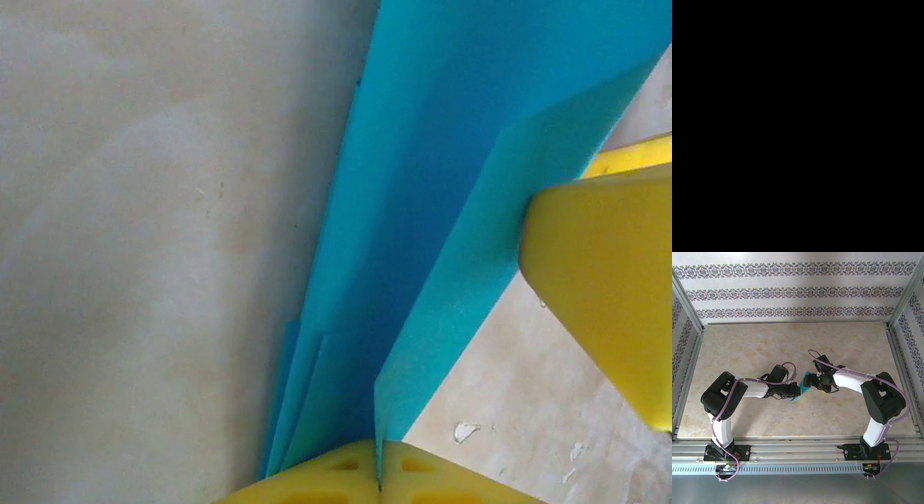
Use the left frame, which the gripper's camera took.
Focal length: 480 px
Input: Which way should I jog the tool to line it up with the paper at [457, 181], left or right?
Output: right
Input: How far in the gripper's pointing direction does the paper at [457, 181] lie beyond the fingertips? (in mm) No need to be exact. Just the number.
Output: 15
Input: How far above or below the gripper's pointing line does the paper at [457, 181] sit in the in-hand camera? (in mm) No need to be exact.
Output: up: 53
